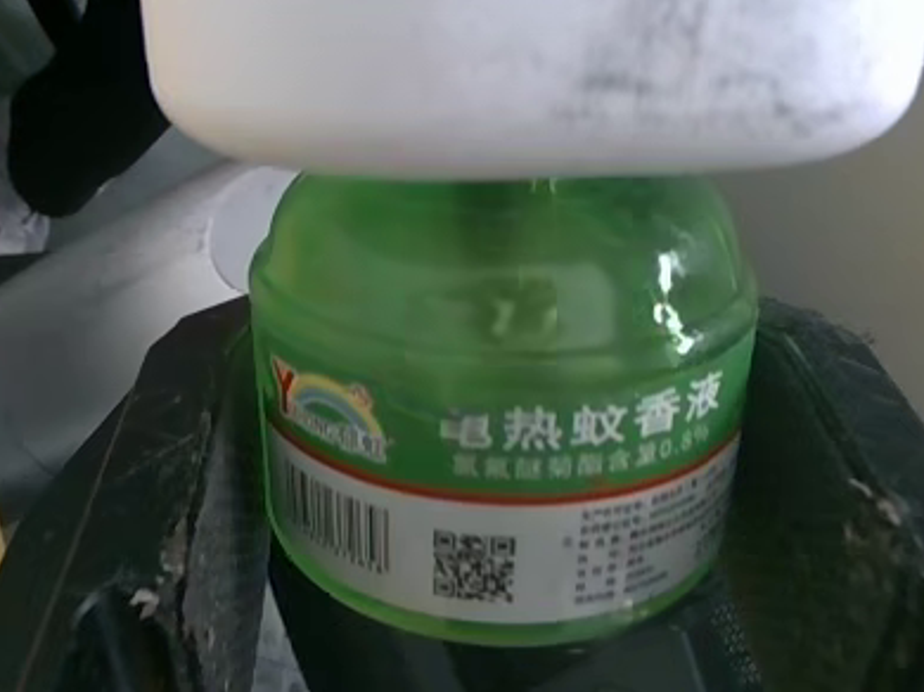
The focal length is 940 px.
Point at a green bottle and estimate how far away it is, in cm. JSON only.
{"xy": [503, 368], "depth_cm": 6.3}
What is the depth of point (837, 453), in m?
0.065
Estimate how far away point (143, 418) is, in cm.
7.1
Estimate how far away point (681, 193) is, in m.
0.069
